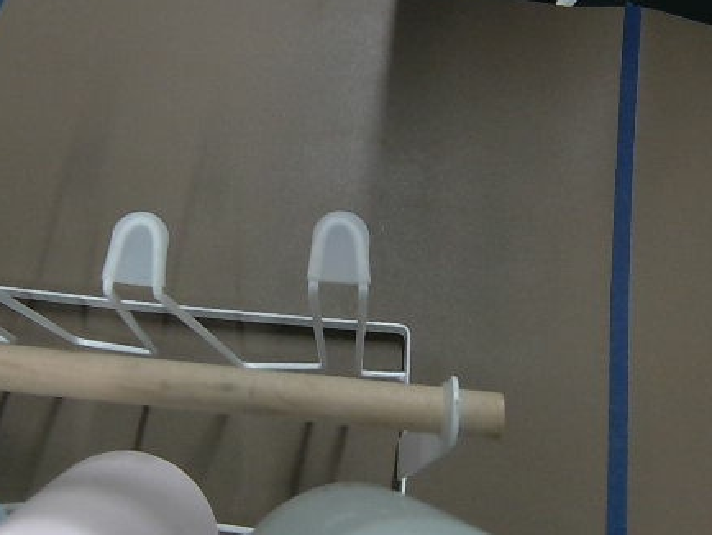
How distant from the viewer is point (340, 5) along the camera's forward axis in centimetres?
47.7

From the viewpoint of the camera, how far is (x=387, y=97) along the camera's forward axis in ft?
1.50

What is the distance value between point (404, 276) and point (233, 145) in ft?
0.41

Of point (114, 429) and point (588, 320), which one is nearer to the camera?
point (114, 429)

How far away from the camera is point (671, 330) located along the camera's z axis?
417mm

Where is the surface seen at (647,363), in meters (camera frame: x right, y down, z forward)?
(0.153, 0.050, 0.411)

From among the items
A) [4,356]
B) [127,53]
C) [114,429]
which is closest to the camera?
[4,356]

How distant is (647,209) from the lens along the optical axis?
440 millimetres

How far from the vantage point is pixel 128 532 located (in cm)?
23.1

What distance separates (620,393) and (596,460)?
0.04 meters

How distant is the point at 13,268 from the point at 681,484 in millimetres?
365

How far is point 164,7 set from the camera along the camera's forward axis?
470mm

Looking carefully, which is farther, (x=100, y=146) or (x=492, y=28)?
(x=492, y=28)

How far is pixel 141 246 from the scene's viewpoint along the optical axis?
0.25 meters

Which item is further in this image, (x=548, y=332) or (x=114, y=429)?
(x=548, y=332)

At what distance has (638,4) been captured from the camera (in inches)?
22.27

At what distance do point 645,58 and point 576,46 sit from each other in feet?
0.14

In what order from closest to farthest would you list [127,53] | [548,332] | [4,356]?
1. [4,356]
2. [548,332]
3. [127,53]

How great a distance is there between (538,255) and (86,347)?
25.0 cm

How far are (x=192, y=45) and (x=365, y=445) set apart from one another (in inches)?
10.30

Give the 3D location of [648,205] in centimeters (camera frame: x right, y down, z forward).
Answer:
(16.8, -3.6, 44.1)

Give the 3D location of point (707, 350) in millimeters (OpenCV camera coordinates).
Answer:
(187, 44, 415)

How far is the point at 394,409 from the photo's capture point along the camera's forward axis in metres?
0.22
